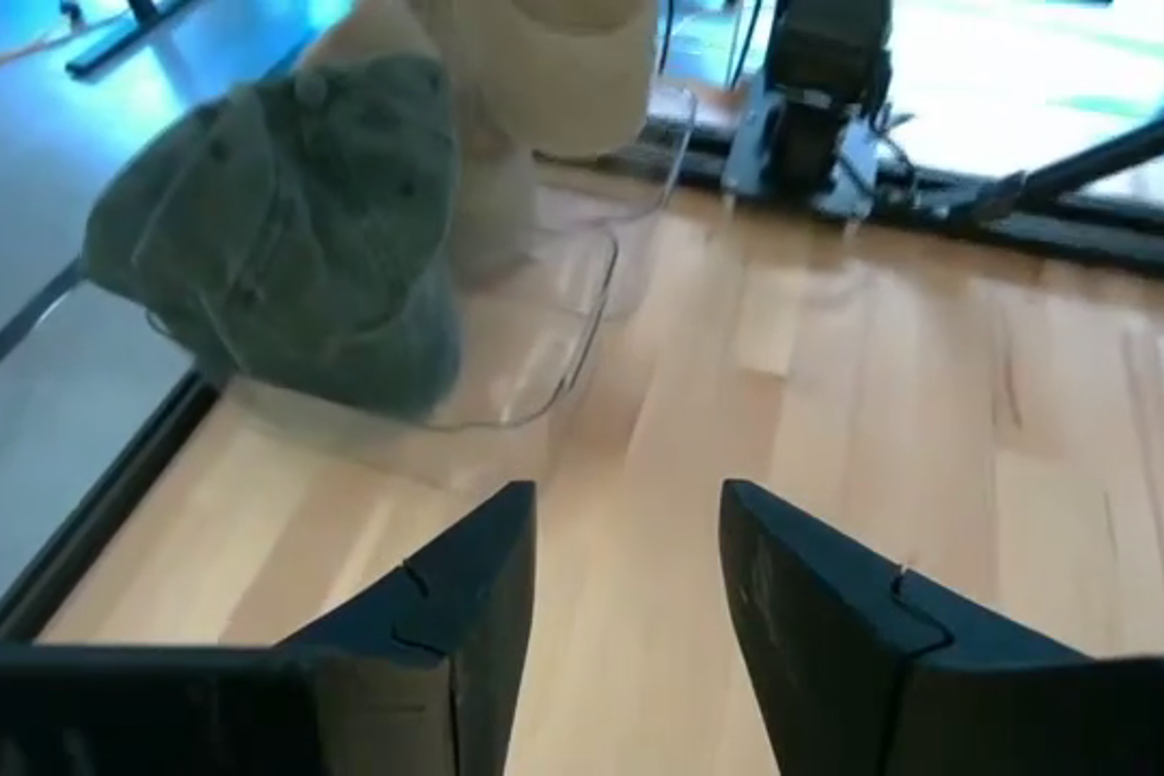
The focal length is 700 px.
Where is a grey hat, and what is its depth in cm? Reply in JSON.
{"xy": [268, 236], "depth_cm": 34.8}
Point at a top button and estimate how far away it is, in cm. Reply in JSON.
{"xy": [311, 85], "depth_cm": 35.4}
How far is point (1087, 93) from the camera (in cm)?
72.8
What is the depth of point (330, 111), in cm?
36.6
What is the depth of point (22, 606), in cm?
39.4
